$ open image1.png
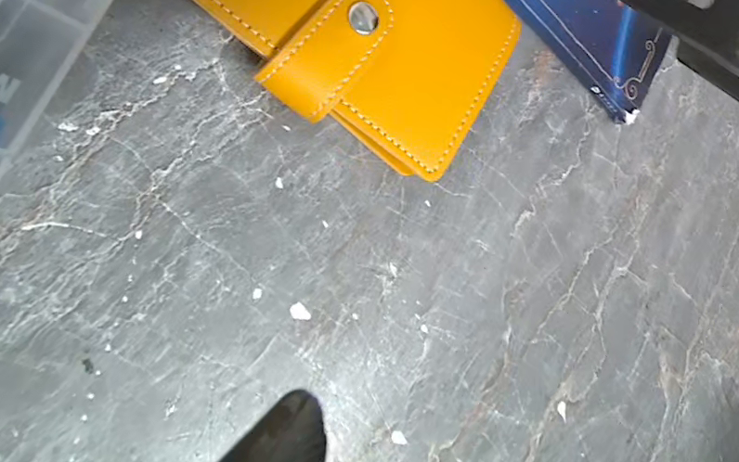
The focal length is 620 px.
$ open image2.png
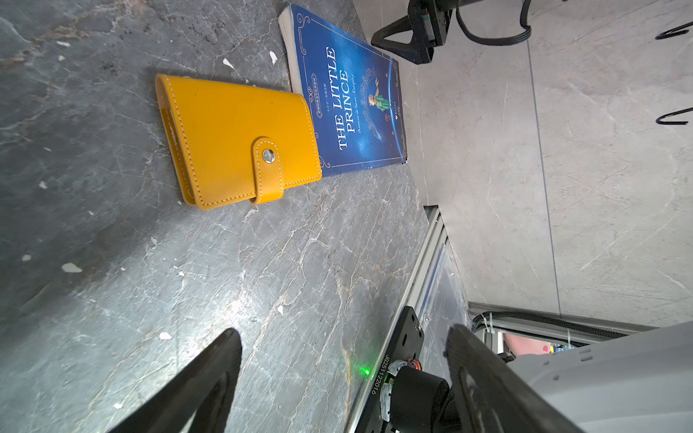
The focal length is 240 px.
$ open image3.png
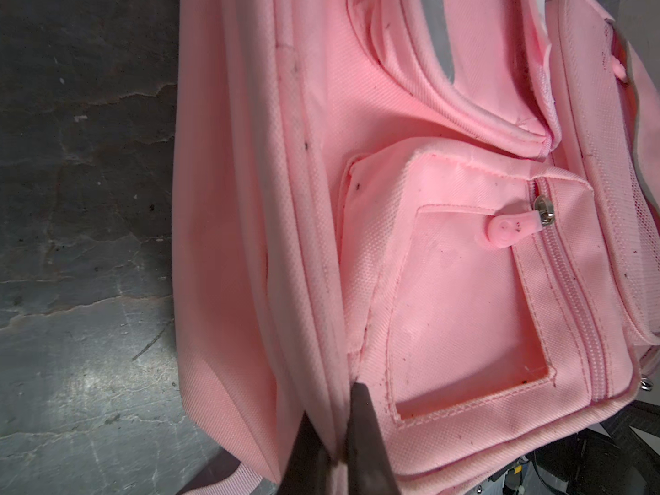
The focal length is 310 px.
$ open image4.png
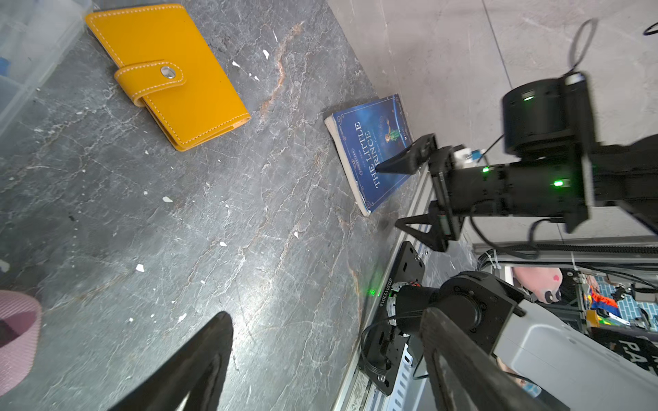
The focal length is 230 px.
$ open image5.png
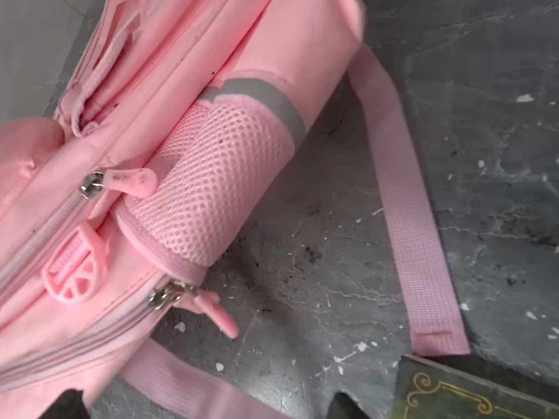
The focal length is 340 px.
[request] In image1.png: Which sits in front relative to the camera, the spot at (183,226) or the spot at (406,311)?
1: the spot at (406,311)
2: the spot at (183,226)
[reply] 2: the spot at (183,226)
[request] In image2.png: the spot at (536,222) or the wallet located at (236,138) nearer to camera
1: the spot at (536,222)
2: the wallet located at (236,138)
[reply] 2: the wallet located at (236,138)
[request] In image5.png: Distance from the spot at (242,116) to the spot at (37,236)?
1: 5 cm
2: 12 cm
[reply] 2: 12 cm
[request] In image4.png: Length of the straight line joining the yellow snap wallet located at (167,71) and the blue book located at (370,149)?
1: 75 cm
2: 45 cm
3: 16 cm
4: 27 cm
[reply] 4: 27 cm
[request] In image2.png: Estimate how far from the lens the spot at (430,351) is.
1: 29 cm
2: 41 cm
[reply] 2: 41 cm
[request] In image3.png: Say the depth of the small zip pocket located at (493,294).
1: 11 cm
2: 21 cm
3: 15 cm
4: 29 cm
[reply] 3: 15 cm
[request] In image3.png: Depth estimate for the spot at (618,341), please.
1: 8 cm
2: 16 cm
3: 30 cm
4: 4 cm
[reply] 2: 16 cm
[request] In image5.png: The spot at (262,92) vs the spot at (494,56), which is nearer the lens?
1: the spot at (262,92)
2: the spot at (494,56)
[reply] 1: the spot at (262,92)
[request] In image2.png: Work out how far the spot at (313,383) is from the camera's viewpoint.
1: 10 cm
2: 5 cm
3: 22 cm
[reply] 3: 22 cm
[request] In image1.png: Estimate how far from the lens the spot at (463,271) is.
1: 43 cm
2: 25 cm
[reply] 2: 25 cm
